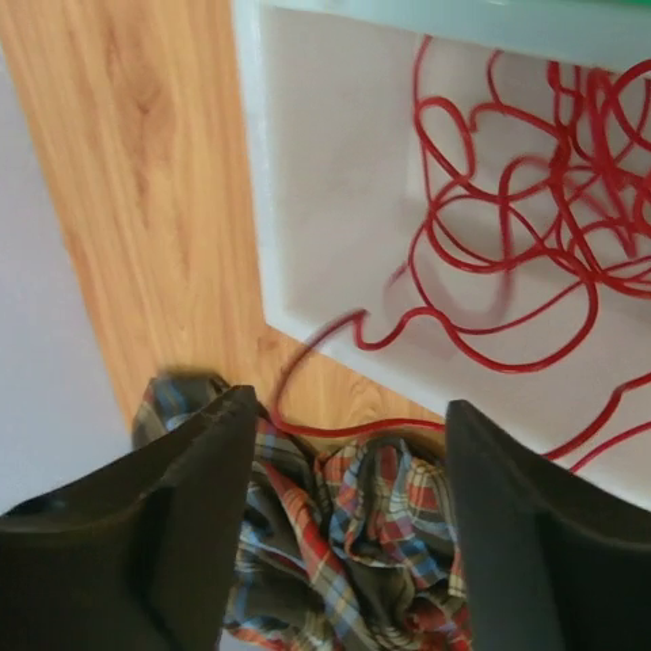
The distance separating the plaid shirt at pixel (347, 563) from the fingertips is 23.4cm.
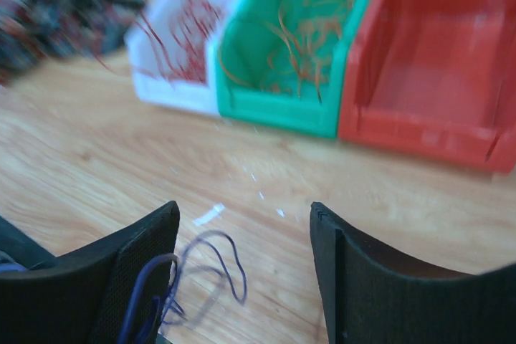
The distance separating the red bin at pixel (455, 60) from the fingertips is 25.8cm.
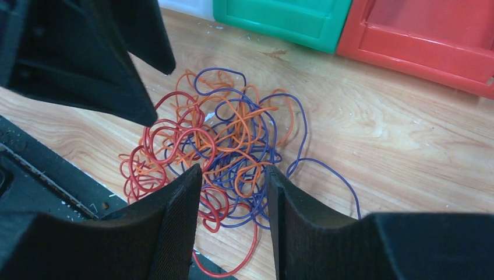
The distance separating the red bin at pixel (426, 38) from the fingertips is 16.4cm.
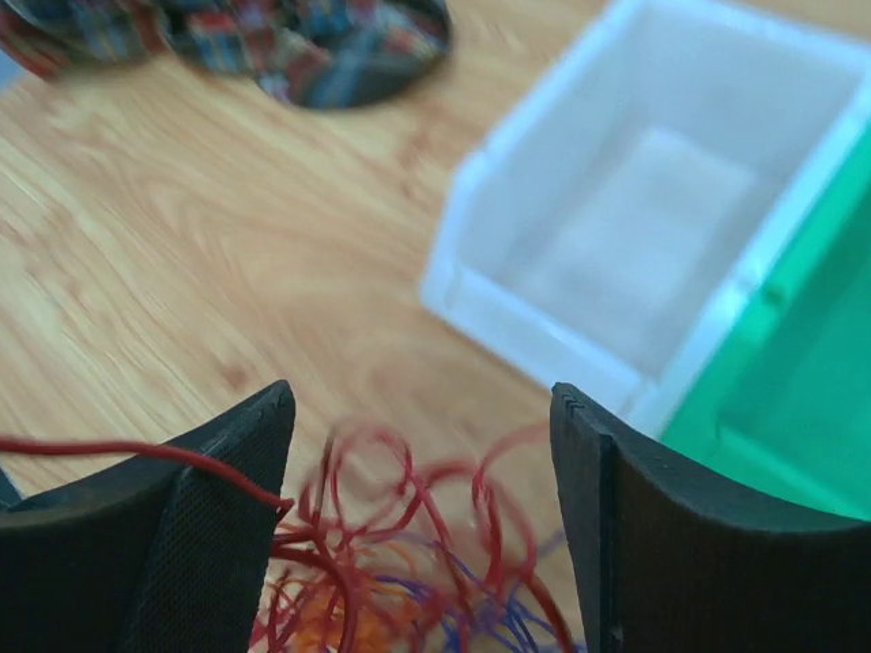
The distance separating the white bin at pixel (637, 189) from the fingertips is 21.6cm.
